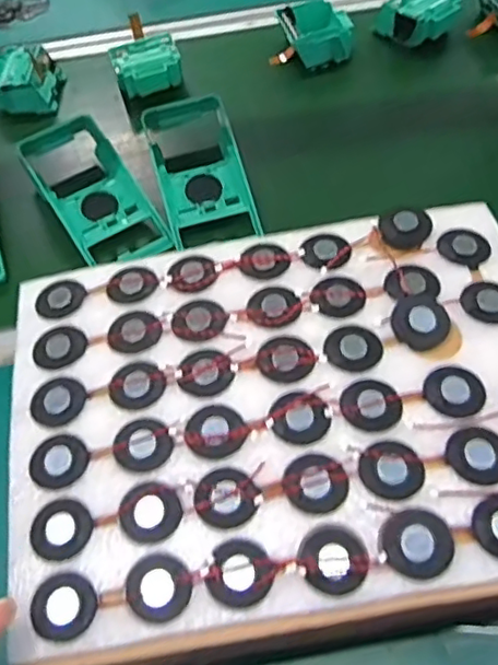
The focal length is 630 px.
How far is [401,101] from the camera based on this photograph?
30.24 inches

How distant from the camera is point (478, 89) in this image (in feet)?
2.47

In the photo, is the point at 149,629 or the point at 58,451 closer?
the point at 149,629

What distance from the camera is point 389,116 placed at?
30.33 inches

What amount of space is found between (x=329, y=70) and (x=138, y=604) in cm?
65.0

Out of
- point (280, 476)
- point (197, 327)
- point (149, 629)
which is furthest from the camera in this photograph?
point (197, 327)

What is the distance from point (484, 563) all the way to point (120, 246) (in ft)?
1.42

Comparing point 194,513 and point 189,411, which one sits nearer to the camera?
point 194,513

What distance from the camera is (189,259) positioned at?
42.8 cm

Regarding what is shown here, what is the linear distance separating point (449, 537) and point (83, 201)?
1.521 ft

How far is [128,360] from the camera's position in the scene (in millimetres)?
385

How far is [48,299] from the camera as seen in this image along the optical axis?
41.6cm

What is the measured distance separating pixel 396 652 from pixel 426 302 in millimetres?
218

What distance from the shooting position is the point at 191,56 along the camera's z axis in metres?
0.74

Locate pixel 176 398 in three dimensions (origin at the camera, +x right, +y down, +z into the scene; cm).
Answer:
(-4.3, 4.0, 36.6)

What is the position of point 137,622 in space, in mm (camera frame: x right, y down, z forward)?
(-55, 143, 301)

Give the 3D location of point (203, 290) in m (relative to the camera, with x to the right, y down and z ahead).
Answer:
(-0.030, -0.027, 0.411)

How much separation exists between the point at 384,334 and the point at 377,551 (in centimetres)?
13.2

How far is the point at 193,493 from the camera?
1.093 ft

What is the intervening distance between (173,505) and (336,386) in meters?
0.12

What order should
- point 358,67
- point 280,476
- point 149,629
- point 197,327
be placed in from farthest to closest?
1. point 358,67
2. point 197,327
3. point 280,476
4. point 149,629

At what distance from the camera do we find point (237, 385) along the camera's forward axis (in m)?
0.37

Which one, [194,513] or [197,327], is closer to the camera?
[194,513]
